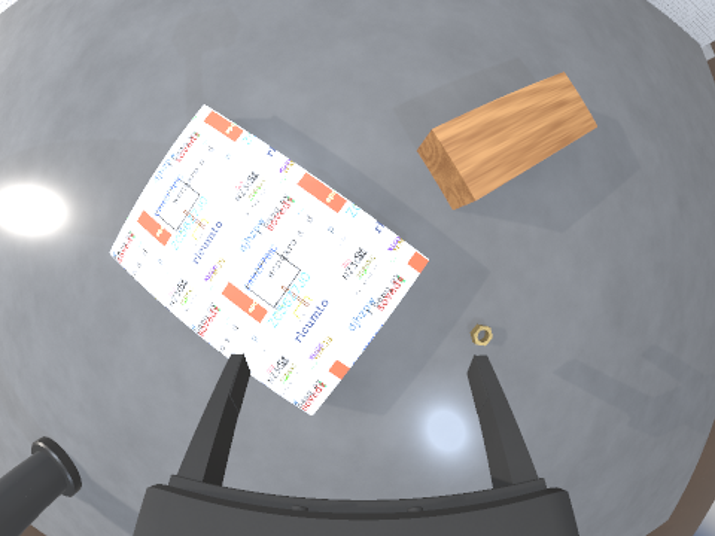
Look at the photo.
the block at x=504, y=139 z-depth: 203 mm
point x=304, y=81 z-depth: 240 mm
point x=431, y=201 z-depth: 249 mm
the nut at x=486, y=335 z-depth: 251 mm
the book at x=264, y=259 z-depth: 217 mm
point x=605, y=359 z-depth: 265 mm
